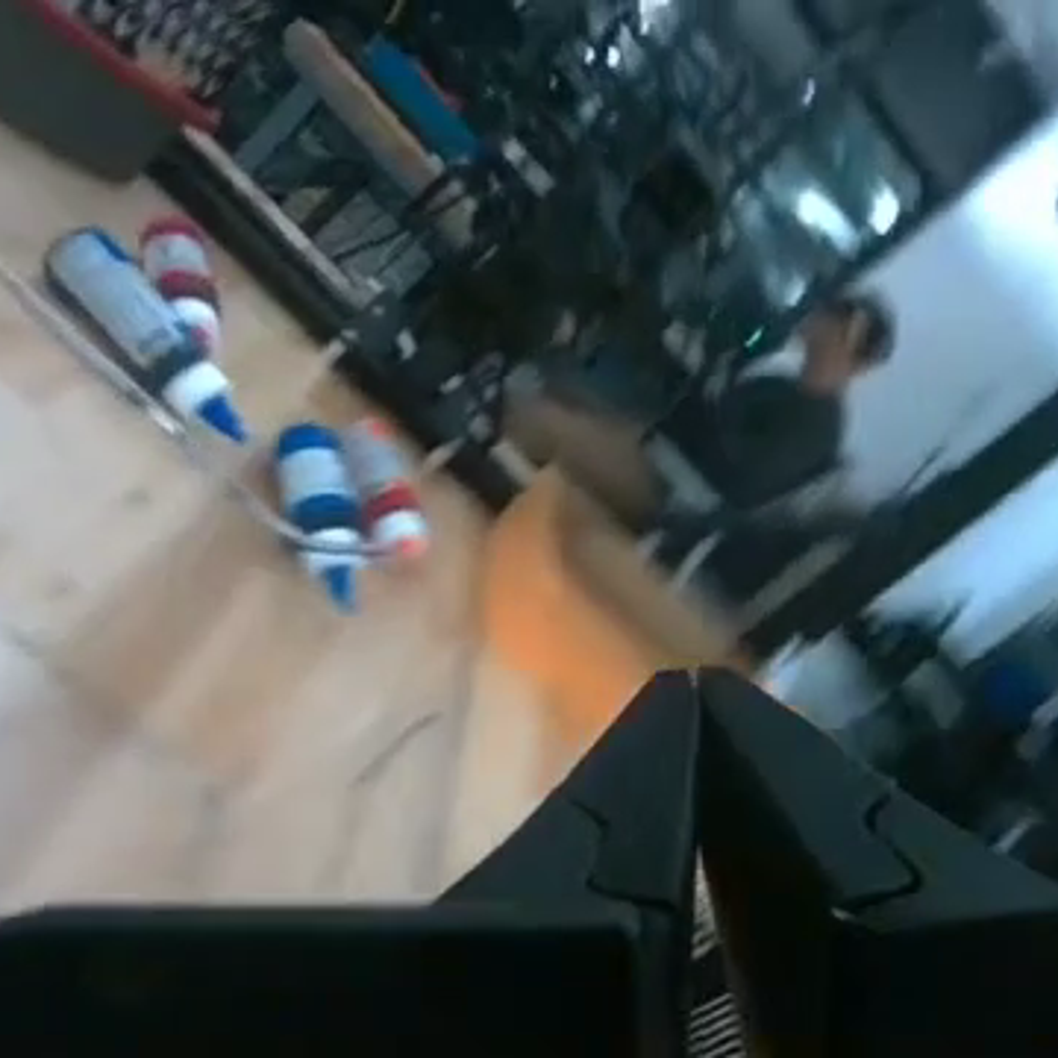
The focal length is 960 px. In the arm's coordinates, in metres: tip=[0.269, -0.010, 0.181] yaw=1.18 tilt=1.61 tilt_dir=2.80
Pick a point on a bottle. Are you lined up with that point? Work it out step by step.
Bottle: at (95, 277)
Where the gripper would land if it went straight down: below the image
Error right in the image ~ -0.201 m
Error up in the image ~ 0.362 m
Image right, in the arm's axes = (cos(yaw), sin(yaw)) = (cos(1.18), sin(1.18)) = (0.381, 0.925)
Image up, in the arm's axes = (-sin(yaw), cos(yaw)) = (-0.925, 0.381)
Move = error right * image right + error up * image up = -0.201 * (0.381, 0.925) + 0.362 * (-0.925, 0.381) = (-0.411, -0.048) m
Goal = tip + move = (0.269, -0.010) + (-0.411, -0.048) = (-0.142, -0.058) m
Distance to move = sqrt((-0.411)**2 + (-0.048)**2) = 0.414 m
Lined up (within 0.02 m)? 0.414 >= 0.02, so no
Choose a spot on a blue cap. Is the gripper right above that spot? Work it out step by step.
Blue cap: at (218, 412)
Where the gripper would land if it went straight down: below the image
Error right in the image ~ -0.120 m
Error up in the image ~ 0.370 m
Image right, in the arm's axes = (cos(yaw), sin(yaw)) = (cos(1.18), sin(1.18)) = (0.381, 0.925)
Image up, in the arm's axes = (-sin(yaw), cos(yaw)) = (-0.925, 0.381)
Move = error right * image right + error up * image up = -0.120 * (0.381, 0.925) + 0.370 * (-0.925, 0.381) = (-0.388, 0.030) m
Goal = tip + move = (0.269, -0.010) + (-0.388, 0.030) = (-0.119, 0.020) m
Distance to move = sqrt((-0.388)**2 + 0.030**2) = 0.389 m
Lined up (within 0.02 m)? 0.389 >= 0.02, so no
